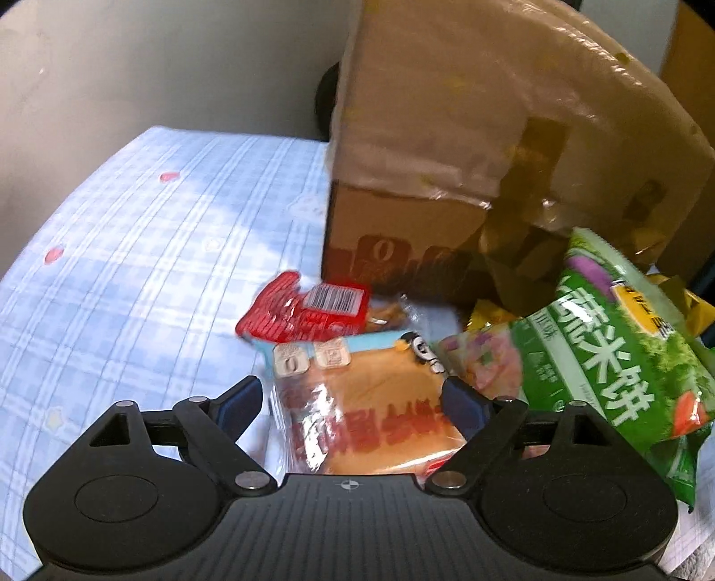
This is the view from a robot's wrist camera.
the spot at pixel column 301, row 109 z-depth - 126.7 centimeters
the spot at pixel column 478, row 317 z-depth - 23.4 centimeters
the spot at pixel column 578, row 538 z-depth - 3.5 centimeters
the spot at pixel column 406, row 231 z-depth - 20.5 centimeters
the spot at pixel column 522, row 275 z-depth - 21.1 centimeters
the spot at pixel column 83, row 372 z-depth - 15.4 centimeters
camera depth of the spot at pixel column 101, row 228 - 24.2 centimeters
